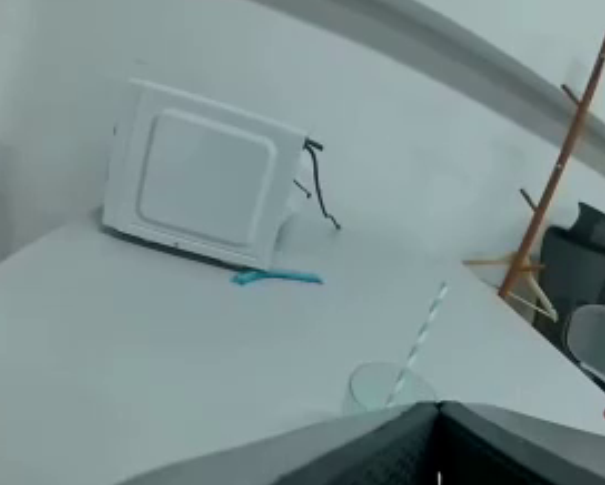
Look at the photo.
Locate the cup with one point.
(383, 383)
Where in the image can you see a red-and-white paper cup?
No red-and-white paper cup in view
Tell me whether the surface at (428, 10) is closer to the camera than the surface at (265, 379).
No
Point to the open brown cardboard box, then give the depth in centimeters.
Not visible
